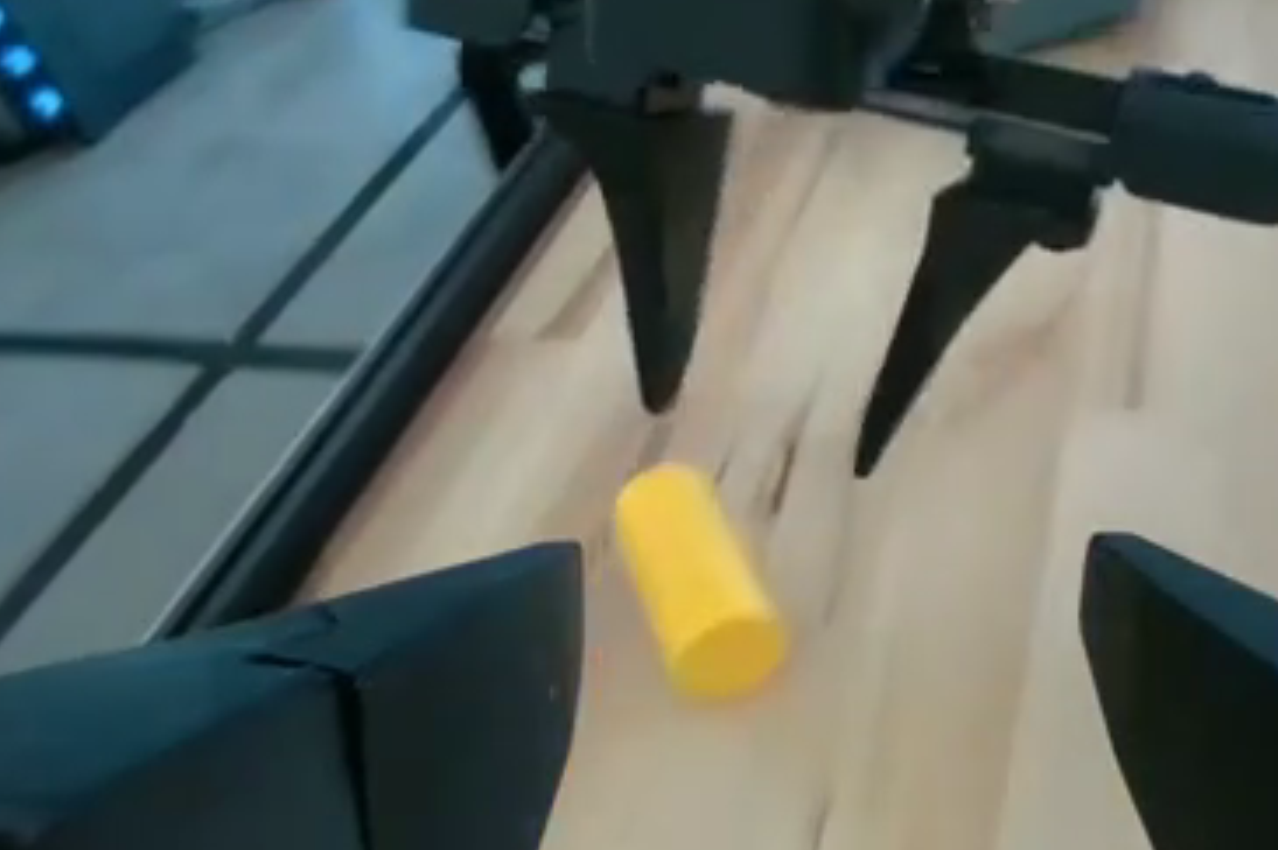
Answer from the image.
What width must the gripper clear to close on the yellow block at (698, 582)? In cm, please. No need to be exact. Don't use digits.
Answer: three centimetres
So how long's the yellow block at (698, 582)? In cm, please. No need to be exact. Don't use digits.
Answer: seven centimetres
The yellow block at (698, 582) — depth? In cm, please. No need to be exact. Don't use digits.
Answer: twenty-nine centimetres
